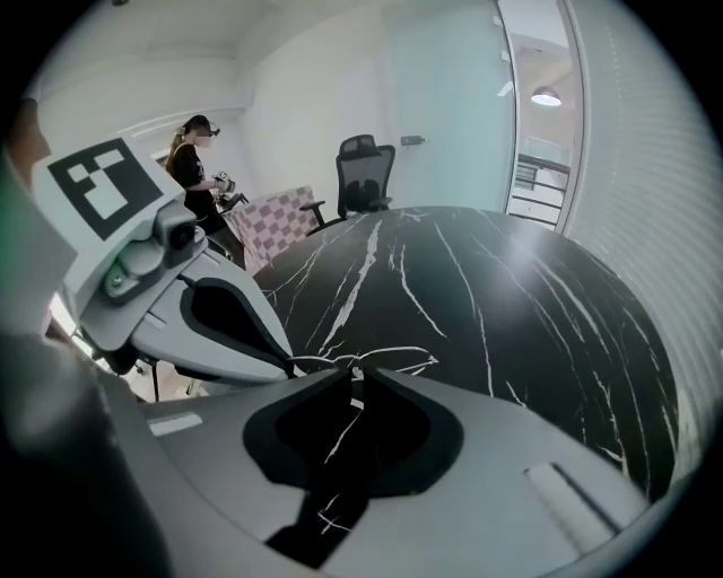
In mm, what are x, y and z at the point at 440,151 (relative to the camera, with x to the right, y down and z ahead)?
(652, -1084, 1089)

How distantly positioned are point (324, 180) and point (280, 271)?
1742 mm

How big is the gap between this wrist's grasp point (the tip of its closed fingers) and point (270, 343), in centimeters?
6.0

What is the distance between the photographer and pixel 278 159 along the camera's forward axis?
1.683m

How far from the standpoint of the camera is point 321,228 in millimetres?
1367

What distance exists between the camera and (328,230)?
44.3 cm

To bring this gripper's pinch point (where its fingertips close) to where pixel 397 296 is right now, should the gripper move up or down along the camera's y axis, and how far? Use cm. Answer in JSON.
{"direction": "up", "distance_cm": 3.9}

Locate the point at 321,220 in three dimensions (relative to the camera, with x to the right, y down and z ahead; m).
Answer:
(-0.323, -0.549, 1.369)

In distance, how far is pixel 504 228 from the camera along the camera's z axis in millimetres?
325

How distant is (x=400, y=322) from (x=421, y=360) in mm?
50

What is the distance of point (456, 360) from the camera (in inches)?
5.46

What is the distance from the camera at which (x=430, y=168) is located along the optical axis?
1199 millimetres

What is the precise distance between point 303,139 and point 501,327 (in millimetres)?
2199

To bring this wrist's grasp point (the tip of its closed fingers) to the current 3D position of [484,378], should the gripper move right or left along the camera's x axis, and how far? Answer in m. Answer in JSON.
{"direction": "right", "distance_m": 0.117}

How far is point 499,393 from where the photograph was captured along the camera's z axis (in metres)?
0.105

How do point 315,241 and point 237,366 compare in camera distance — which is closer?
point 237,366

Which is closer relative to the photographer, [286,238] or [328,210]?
[286,238]

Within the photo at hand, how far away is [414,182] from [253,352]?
1.647m

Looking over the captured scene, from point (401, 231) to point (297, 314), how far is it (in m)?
0.283

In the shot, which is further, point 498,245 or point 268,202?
point 268,202

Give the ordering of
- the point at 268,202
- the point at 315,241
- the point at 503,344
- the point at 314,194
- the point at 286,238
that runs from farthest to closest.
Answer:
1. the point at 314,194
2. the point at 286,238
3. the point at 268,202
4. the point at 315,241
5. the point at 503,344

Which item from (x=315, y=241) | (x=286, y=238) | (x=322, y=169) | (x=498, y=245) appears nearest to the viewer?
(x=498, y=245)

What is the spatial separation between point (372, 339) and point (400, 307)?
0.178 ft

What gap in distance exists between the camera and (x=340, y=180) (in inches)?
52.75

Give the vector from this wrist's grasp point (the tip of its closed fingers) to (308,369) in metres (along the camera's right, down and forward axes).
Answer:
(-0.043, 0.031, 0.049)

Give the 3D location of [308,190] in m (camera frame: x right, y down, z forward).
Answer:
(-0.417, -0.788, 1.266)

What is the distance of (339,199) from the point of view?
1.413 m
